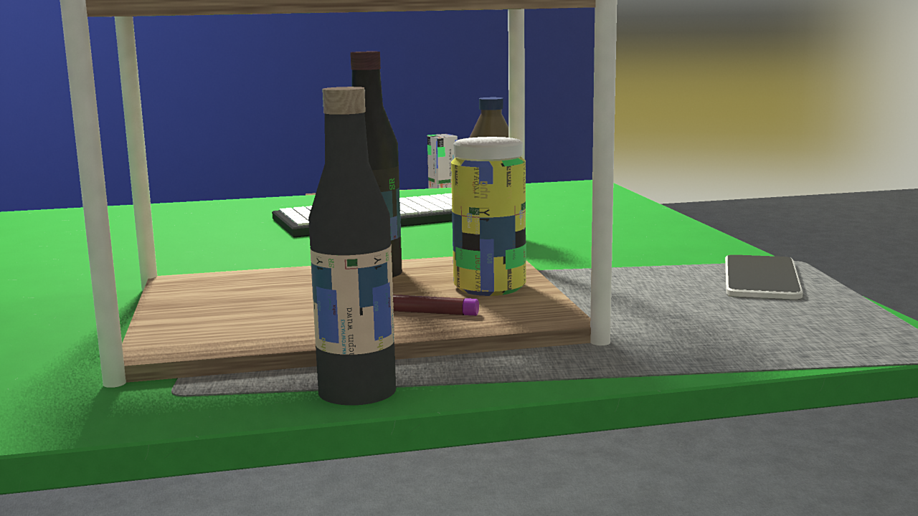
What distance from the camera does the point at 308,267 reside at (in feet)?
3.557

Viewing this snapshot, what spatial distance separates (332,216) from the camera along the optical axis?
0.706m

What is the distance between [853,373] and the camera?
79.0cm

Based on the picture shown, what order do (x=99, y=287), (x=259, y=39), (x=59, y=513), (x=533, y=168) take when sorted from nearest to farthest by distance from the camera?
1. (x=99, y=287)
2. (x=59, y=513)
3. (x=259, y=39)
4. (x=533, y=168)

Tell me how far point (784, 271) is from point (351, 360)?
1.772 ft

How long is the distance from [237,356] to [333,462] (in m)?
1.818

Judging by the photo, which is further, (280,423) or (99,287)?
(99,287)

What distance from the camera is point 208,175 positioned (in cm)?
372.7

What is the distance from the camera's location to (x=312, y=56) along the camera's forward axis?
4.054 metres

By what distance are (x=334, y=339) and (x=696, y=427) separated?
217.9 centimetres

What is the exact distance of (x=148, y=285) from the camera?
3.359 feet

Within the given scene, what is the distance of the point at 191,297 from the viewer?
38.55 inches

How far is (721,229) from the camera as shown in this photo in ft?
16.898

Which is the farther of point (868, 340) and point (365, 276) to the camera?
point (868, 340)

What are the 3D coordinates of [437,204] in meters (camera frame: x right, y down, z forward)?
(-0.030, -0.076, 1.418)

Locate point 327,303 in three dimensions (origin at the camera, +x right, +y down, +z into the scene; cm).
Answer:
(-9.6, 3.3, 72.3)

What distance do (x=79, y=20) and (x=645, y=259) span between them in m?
0.680
